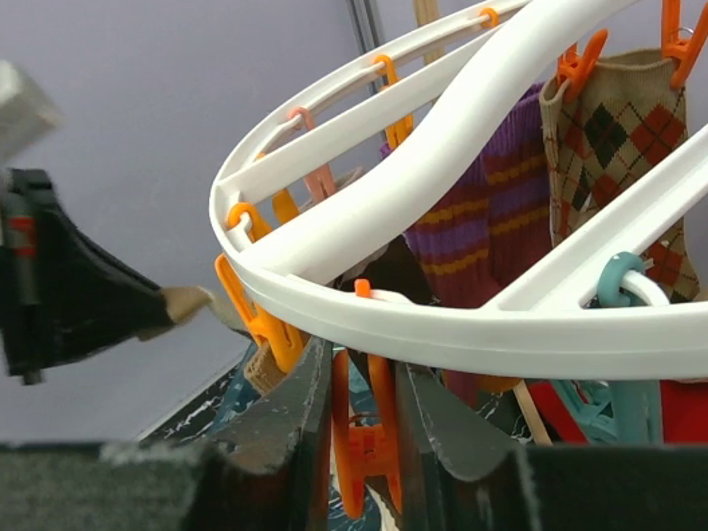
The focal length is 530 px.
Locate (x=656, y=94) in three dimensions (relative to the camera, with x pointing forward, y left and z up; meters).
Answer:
(0.333, -0.195, 0.110)

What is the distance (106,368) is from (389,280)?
0.661 metres

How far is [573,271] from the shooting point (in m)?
0.110

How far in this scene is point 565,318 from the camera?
0.308ft

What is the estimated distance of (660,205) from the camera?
0.388 ft

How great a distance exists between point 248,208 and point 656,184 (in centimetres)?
13.8

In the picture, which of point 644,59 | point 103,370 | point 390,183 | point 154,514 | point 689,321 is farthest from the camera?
point 103,370

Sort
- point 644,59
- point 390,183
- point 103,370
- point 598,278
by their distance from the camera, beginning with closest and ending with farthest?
point 598,278 < point 390,183 < point 644,59 < point 103,370

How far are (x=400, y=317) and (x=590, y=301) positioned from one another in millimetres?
40

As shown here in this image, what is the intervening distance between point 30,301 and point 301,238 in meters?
0.184

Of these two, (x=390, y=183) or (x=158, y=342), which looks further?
(x=158, y=342)

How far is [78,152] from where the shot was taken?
2.028 ft

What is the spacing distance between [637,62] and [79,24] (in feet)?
1.813

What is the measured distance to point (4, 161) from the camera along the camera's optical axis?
0.236 metres

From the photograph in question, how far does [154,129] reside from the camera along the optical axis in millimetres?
662

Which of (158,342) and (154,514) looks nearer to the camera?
(154,514)

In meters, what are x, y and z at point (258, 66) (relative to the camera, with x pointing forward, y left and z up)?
(0.717, 0.128, 0.266)

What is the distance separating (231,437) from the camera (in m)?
0.083

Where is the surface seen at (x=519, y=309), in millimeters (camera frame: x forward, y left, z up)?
(104, -33, -9)

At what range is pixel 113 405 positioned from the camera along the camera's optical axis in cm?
74.0

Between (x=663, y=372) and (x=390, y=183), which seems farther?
(x=390, y=183)

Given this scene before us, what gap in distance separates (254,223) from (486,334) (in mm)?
119

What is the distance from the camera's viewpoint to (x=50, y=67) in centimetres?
57.8
